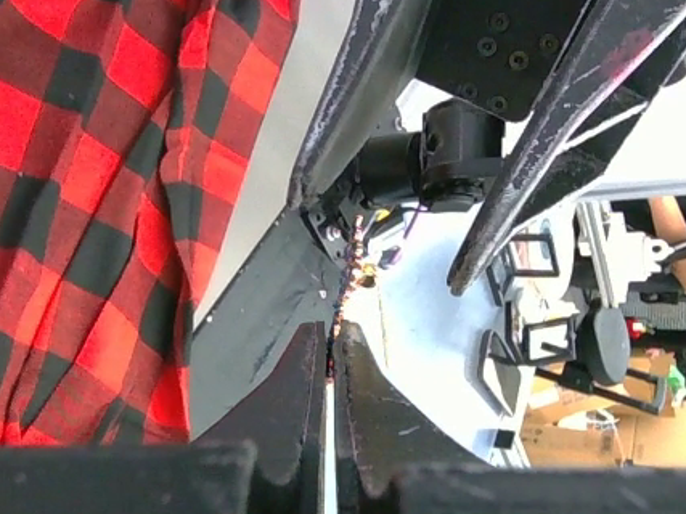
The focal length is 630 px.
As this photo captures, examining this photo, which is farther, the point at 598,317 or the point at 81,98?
the point at 598,317

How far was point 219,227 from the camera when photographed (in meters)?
0.422

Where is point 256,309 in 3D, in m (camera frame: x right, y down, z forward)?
(-0.064, 0.039, 0.464)

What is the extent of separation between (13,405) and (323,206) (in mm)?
293

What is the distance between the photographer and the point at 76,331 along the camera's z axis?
0.332 meters

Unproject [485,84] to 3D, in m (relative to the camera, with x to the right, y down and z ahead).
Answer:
(0.042, -0.051, 0.188)

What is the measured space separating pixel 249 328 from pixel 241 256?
0.174ft

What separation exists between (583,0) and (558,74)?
0.044m

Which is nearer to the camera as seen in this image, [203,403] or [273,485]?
[273,485]

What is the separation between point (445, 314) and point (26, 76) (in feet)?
1.774

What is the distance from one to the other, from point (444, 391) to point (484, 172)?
33.0 cm

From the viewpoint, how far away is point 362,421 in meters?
0.086

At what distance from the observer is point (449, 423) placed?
74.4cm

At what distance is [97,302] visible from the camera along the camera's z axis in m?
0.342

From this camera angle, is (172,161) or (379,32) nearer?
(379,32)

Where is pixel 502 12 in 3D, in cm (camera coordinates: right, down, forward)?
(4.4, -6.7, 17.3)

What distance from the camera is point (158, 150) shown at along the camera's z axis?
0.383 metres

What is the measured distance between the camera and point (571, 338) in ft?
3.203

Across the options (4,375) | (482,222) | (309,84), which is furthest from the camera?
(309,84)

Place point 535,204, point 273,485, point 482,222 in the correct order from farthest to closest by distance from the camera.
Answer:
1. point 535,204
2. point 482,222
3. point 273,485

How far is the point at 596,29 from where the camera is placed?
131 millimetres

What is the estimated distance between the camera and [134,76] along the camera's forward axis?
1.230 ft

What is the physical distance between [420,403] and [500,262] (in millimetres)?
289
